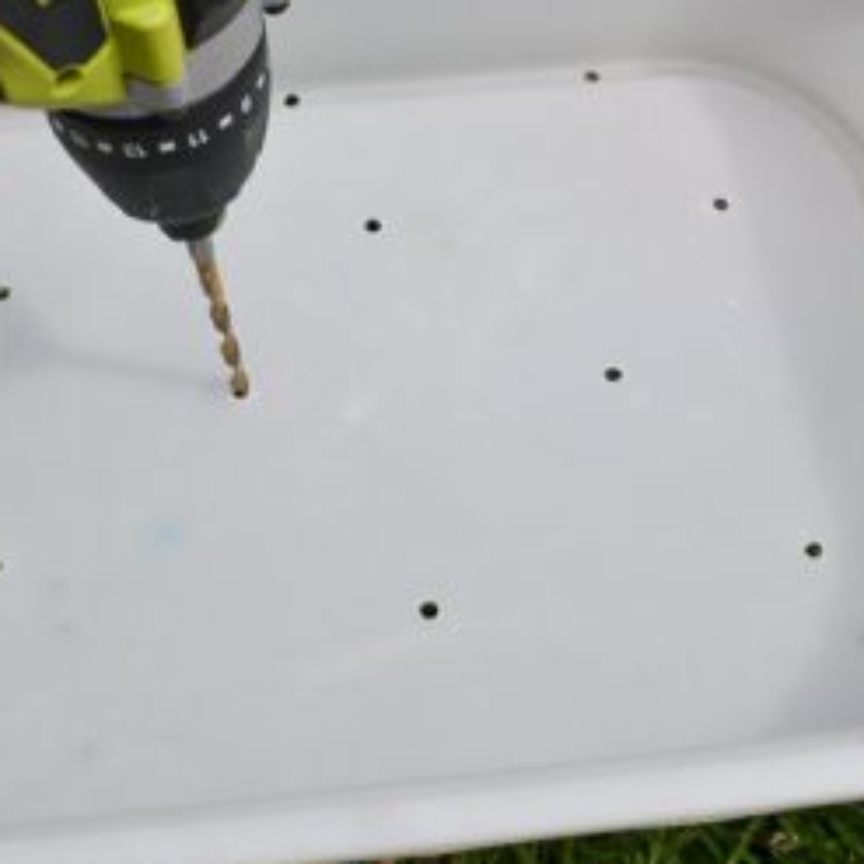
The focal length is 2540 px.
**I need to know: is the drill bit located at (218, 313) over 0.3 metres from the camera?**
yes

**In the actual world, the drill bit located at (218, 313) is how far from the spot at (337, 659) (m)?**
0.125 metres

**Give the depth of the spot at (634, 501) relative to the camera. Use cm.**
88.7 centimetres

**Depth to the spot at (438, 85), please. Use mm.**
996 millimetres

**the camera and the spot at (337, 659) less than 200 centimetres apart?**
yes

